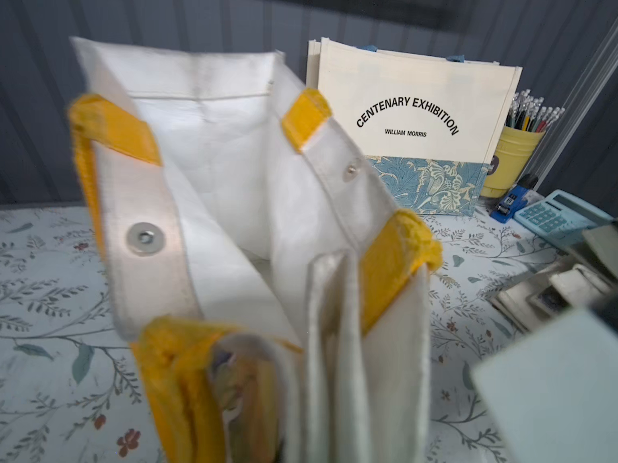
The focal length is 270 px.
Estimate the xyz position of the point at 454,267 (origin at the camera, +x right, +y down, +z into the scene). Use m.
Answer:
(0.231, 0.053, 0.413)

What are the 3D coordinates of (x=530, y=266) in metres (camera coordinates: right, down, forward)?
(0.375, 0.055, 0.432)

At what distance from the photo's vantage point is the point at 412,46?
1.485ft

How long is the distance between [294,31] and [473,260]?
434 mm

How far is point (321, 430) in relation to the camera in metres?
0.066

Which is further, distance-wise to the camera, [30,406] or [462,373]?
[462,373]

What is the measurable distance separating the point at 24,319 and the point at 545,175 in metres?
1.018

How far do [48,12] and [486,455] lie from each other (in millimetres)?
635

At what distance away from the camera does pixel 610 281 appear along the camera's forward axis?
33.3 centimetres

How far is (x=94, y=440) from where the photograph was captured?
22.5 centimetres

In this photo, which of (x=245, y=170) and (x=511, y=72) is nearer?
(x=245, y=170)

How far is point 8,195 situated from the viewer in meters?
0.438

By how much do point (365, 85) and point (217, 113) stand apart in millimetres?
288

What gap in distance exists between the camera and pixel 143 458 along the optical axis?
8.57 inches

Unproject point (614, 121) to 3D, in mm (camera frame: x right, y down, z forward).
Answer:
(656, -222, 536)

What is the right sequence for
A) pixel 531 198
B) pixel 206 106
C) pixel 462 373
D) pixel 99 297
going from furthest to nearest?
pixel 531 198, pixel 99 297, pixel 462 373, pixel 206 106

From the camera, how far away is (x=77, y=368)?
264 mm

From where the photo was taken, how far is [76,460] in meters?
0.215

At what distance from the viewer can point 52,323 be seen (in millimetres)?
295

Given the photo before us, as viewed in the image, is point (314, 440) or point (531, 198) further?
point (531, 198)

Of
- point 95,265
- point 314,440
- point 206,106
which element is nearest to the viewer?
point 314,440

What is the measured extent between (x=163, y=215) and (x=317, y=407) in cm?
10.7

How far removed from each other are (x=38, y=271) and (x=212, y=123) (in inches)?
11.62
